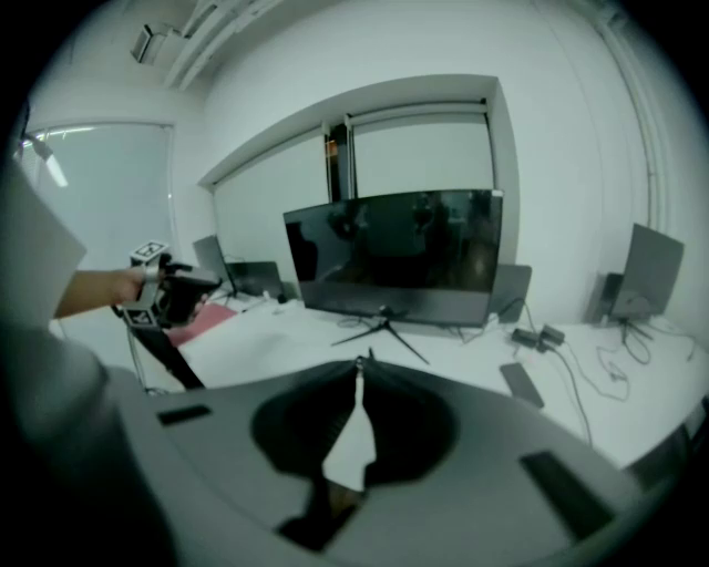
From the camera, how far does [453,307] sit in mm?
413

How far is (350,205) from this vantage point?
0.41 m

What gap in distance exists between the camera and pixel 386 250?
1.391 ft

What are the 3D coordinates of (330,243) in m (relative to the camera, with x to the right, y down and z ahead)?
(-0.086, -0.106, 0.477)

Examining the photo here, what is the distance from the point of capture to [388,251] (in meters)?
0.42

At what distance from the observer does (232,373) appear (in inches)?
16.68

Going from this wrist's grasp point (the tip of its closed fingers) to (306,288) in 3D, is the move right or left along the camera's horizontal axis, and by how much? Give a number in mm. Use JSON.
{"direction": "left", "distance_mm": 189}

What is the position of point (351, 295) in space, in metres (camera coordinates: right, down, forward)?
(-0.026, 0.050, 0.521)

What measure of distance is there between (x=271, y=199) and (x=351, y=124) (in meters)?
0.67

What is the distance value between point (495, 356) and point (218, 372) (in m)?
0.90

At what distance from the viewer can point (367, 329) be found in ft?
2.07

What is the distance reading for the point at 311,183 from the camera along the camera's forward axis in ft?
2.79

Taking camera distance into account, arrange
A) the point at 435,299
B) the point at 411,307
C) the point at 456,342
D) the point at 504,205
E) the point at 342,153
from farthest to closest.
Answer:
the point at 342,153 > the point at 504,205 > the point at 456,342 > the point at 411,307 > the point at 435,299

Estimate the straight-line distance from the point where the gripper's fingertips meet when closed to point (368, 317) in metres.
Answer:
0.43

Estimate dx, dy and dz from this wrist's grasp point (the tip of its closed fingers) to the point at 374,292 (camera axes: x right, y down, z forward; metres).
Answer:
(0.051, -0.013, 0.380)

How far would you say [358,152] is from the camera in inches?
29.92

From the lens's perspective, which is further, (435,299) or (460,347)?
(460,347)

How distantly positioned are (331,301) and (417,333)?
33.1 cm

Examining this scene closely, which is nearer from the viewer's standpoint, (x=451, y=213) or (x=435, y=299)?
(x=451, y=213)

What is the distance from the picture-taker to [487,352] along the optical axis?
1.414 feet

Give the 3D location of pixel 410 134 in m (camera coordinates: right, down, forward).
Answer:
(0.246, -0.710, 0.648)

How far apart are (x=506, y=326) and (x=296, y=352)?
2.616 feet

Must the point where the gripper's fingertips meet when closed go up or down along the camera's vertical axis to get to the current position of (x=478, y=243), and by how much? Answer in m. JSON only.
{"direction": "up", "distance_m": 0.136}

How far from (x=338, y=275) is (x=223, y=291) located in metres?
1.28

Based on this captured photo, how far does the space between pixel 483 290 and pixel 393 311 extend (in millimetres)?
253

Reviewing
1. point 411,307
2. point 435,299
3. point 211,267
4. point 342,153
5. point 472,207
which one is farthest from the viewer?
point 211,267

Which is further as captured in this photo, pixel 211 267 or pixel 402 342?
pixel 211 267
